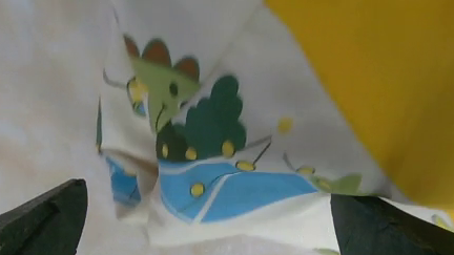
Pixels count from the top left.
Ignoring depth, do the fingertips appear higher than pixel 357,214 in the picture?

Yes.

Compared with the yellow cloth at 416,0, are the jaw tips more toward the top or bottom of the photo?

Bottom.

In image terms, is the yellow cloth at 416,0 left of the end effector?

No.

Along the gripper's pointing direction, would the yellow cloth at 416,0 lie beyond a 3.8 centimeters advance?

No.

